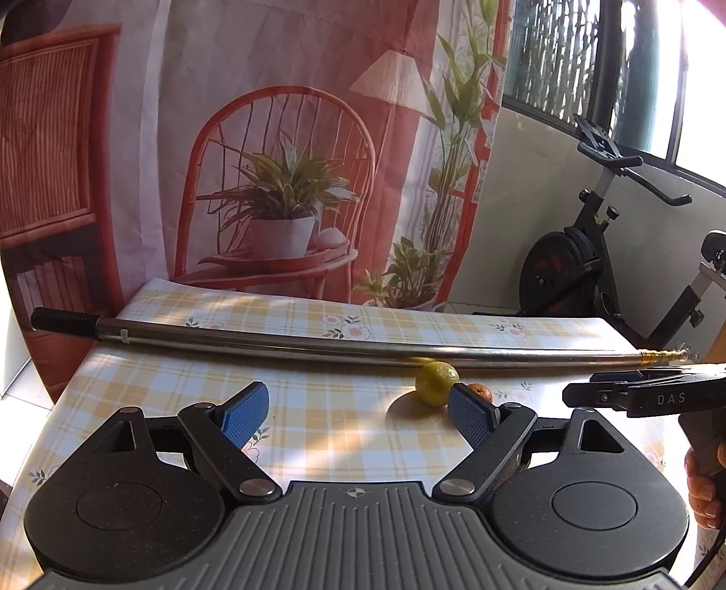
Estimate depth: the point at (280, 139). Don't use digits. -> five hundred thirty millimetres
distance camera the point at (514, 100)
Don't use digits. -> one thousand two hundred fifty-eight millimetres
What's nearer the camera in this picture, the point at (411, 170) or the point at (363, 312)? -> the point at (363, 312)
What's the z-distance of the point at (247, 184) from the camera? Don't use digits. -> five hundred thirty-seven millimetres
The point at (363, 312) to the point at (247, 184), how far? Don't use digits. -> two hundred ninety-seven millimetres
